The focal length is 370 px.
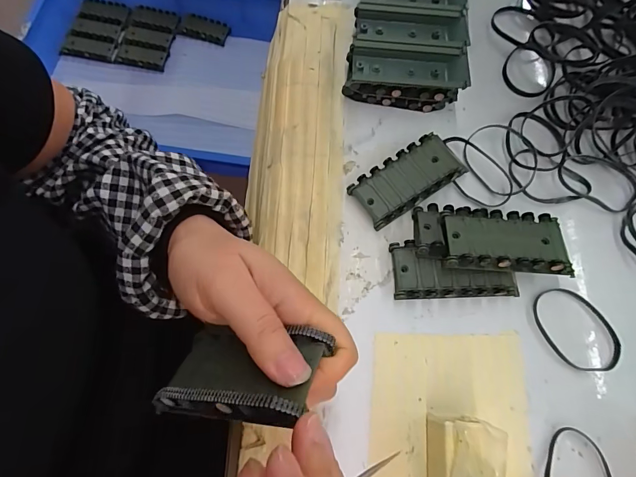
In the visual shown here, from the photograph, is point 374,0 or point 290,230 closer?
point 290,230

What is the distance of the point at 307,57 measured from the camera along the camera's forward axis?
0.349 m

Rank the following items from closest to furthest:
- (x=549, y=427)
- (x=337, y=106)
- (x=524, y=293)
(x=549, y=427) → (x=524, y=293) → (x=337, y=106)

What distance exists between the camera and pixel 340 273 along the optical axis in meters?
0.287

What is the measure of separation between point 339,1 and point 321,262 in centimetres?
27.8

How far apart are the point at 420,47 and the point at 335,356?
11.07 inches

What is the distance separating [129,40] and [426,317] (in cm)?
74.3

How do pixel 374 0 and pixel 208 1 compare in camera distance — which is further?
pixel 208 1

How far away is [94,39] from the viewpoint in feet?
2.273

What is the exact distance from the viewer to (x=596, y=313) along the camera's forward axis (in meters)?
0.291

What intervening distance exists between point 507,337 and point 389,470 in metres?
0.126

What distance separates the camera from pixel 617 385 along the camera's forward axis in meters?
0.274

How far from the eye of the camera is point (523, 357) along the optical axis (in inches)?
10.79

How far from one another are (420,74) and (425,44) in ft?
0.108

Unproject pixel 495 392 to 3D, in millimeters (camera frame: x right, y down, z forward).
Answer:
(125, 109, 265)

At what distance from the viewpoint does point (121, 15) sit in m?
0.715

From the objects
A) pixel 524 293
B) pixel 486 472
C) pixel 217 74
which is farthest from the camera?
pixel 217 74

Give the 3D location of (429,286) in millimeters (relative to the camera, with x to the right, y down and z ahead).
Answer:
(82, 35, 277)

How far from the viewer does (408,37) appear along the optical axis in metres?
0.335

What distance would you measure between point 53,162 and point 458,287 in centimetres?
31.9

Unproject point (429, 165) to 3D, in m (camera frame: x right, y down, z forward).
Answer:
(0.092, -0.060, 0.307)

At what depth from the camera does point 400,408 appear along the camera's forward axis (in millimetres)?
258

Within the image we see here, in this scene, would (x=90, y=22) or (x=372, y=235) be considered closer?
(x=372, y=235)
